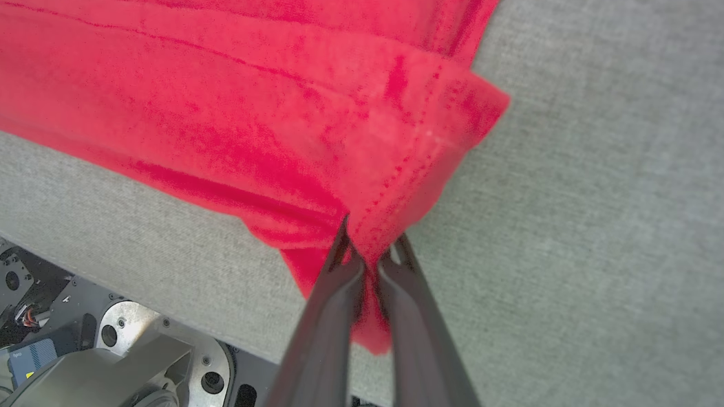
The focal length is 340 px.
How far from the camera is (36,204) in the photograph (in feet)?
0.522

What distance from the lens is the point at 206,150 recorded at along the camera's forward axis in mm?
121

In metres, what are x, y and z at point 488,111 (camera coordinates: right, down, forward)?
(0.037, -0.027, 0.098)

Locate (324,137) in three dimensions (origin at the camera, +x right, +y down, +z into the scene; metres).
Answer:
(-0.012, -0.021, 0.107)

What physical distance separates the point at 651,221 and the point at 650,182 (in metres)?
0.012

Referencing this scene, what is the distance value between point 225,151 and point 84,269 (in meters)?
0.120

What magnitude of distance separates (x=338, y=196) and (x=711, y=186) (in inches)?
4.47

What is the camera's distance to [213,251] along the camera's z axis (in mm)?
138

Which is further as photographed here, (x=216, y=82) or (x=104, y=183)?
(x=104, y=183)

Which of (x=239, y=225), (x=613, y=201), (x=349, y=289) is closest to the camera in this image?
(x=349, y=289)

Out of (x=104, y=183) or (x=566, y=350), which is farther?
(x=104, y=183)

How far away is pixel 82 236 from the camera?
15.8 centimetres

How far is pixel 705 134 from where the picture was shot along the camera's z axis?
94 millimetres

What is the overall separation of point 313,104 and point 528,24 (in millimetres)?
69

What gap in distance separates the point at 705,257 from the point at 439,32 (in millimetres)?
108

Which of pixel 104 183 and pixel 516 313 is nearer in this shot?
pixel 516 313

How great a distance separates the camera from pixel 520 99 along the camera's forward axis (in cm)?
10.1

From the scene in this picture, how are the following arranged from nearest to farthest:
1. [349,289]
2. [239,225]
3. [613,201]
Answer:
[349,289], [613,201], [239,225]

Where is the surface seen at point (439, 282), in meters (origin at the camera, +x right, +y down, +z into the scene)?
(0.027, 0.028, 0.118)

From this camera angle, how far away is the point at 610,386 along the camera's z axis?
113 mm

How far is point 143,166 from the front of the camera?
0.437 ft

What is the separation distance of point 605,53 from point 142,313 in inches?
19.30

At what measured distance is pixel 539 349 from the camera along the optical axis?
116mm
